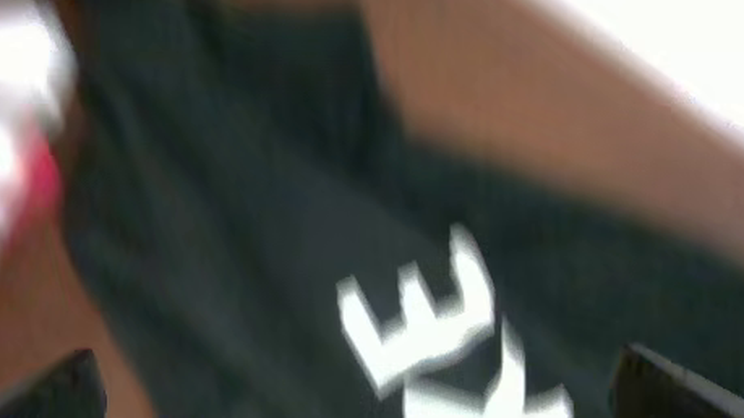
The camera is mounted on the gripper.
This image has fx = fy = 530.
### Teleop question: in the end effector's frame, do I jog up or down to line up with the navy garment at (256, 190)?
down

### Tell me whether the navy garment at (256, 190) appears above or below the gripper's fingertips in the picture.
above

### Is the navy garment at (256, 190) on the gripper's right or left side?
left

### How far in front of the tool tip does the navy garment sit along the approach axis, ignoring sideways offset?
190 millimeters

